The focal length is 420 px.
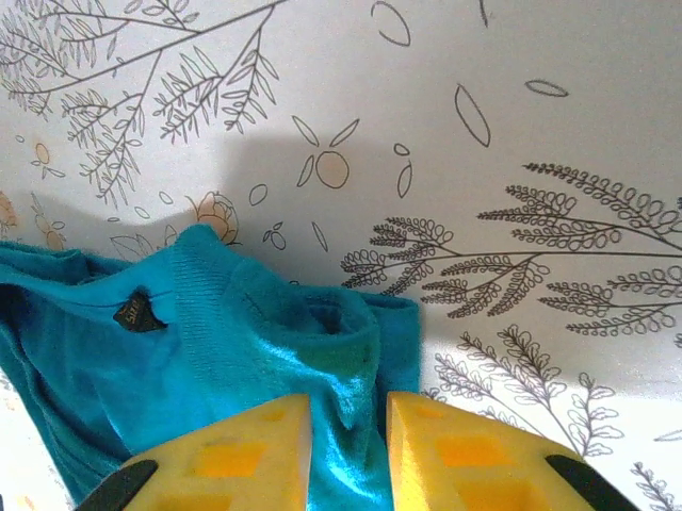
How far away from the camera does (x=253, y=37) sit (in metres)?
0.10

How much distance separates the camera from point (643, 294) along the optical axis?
0.08 meters

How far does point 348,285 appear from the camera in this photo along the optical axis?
0.366 feet

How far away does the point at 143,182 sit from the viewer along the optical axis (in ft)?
0.45

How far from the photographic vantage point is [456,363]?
10.4 cm

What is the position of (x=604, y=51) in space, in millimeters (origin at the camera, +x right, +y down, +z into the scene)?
(43, -34, 68)

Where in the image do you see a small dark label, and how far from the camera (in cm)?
[135, 312], 13.6 cm

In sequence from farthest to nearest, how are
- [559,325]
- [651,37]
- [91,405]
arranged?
[91,405] > [559,325] > [651,37]

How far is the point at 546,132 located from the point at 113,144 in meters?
0.13

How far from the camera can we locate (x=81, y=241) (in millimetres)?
171

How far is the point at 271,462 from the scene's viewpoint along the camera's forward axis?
0.06 meters

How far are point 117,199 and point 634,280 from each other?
0.509ft

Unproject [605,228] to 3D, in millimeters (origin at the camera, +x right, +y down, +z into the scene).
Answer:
(49, -5, 77)

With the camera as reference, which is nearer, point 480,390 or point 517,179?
point 517,179

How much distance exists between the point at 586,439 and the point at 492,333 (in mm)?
32

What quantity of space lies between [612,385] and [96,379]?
16.9 cm

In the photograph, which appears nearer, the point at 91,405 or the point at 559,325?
the point at 559,325

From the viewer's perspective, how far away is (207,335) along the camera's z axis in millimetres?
106
